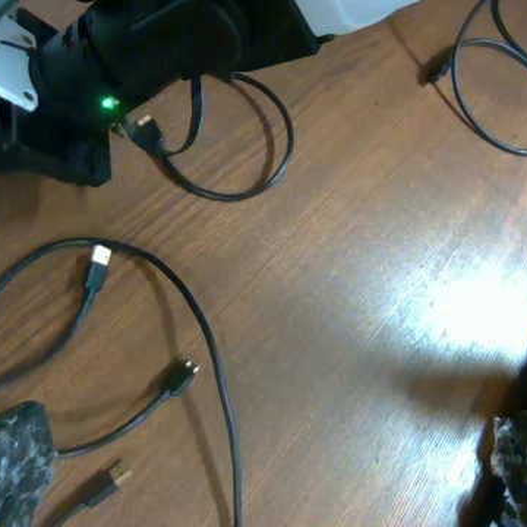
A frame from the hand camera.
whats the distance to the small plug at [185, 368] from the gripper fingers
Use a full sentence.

The distance separating the small plug at [185, 368] from the fingertips is 259 millimetres.

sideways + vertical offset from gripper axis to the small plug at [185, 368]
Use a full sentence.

The in-plane displacement from the gripper axis to the small plug at [185, 368] amounts to 73 millimetres to the left and 144 millimetres down.

